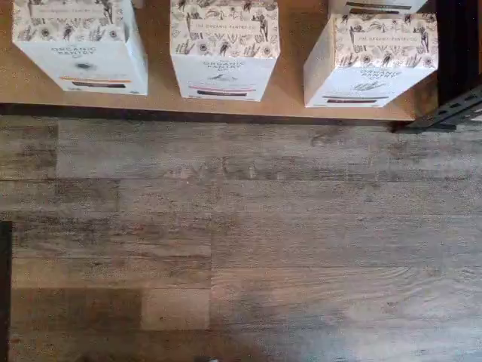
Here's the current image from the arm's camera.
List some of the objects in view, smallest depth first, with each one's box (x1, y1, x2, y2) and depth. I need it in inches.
1. white patterned box: [12, 0, 148, 95]; 19.8 in
2. white patterned box: [170, 0, 280, 101]; 19.9 in
3. white patterned box: [304, 14, 438, 107]; 20.1 in

